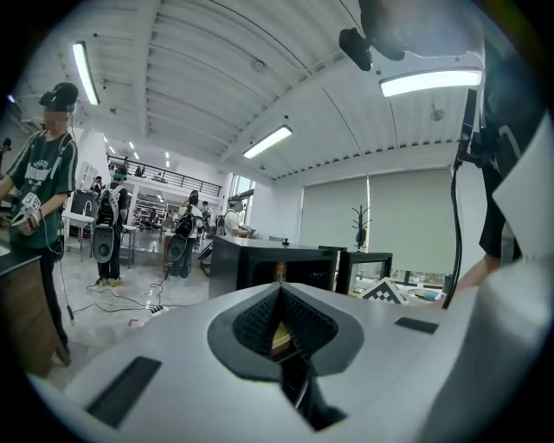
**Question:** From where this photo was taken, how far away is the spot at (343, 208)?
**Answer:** 2.783 m.

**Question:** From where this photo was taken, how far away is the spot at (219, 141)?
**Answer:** 2.324 m.

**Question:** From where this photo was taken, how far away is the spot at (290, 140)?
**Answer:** 2.281 m.

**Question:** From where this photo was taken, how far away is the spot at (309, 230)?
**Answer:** 3.292 m.

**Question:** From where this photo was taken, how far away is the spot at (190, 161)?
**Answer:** 4.005 m.

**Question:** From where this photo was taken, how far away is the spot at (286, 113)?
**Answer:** 1.658 m.

